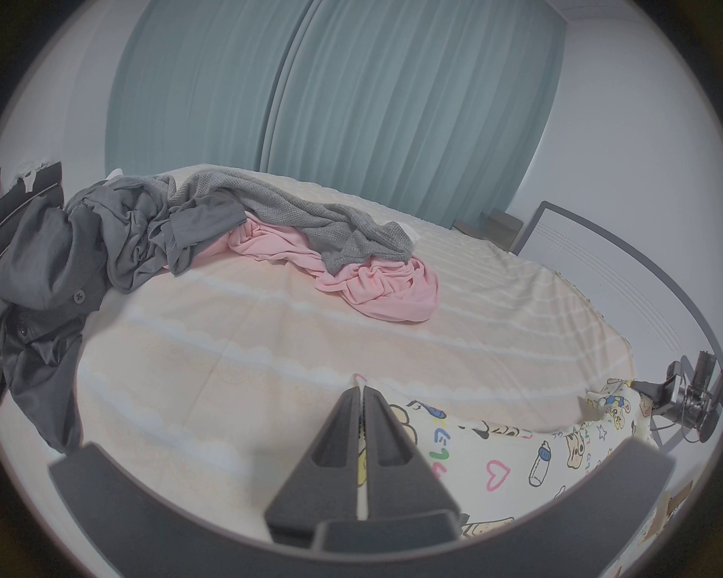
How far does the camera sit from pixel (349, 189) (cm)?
Pixel (349, 189) sits about 111.9 centimetres away.
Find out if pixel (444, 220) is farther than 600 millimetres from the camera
yes
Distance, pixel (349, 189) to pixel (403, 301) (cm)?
roughly 110.1 centimetres
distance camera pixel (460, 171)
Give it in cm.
It's roughly 108.2 centimetres from the lens.
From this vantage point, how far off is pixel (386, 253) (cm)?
22.2 centimetres.
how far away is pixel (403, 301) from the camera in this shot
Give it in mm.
The camera is 222 millimetres from pixel (403, 301).
